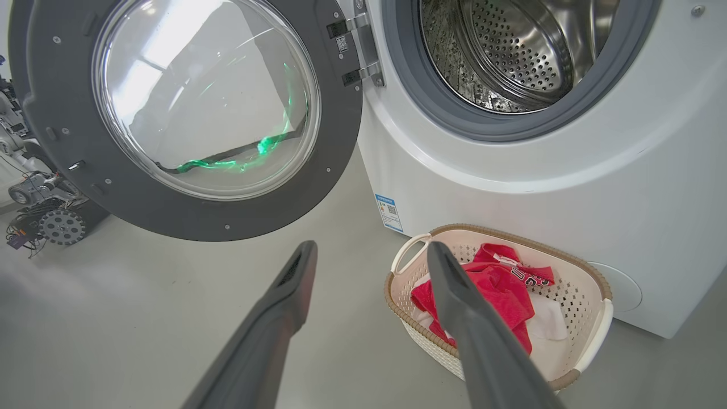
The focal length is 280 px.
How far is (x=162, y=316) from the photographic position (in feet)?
2.609

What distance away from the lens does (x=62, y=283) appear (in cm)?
109.2

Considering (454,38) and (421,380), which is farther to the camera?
(454,38)

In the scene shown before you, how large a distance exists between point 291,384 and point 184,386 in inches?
9.94

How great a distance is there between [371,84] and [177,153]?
0.345 meters

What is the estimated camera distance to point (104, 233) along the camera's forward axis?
1.375 m

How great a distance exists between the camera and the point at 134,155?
1.264ft

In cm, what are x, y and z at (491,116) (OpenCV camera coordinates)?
(19.4, -16.5, 42.4)

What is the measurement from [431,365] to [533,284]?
8.73 inches

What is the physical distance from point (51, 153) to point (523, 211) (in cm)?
66.2

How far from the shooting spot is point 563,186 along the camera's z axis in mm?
375

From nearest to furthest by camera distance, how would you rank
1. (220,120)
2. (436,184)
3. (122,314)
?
1. (220,120)
2. (436,184)
3. (122,314)

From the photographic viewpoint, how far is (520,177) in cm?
42.8

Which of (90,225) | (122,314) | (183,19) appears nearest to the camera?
(183,19)

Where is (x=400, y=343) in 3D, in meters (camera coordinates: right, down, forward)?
(0.070, 0.228, 0.543)

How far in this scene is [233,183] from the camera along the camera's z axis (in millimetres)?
461

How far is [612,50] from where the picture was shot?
270mm

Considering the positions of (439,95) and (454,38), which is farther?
(454,38)

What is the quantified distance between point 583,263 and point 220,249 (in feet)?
3.337

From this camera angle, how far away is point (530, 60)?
627 mm

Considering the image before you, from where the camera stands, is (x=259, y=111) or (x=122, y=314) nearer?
(x=259, y=111)

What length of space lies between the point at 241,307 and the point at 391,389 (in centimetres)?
45.4

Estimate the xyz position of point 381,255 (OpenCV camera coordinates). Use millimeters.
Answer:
(48, 79, 745)
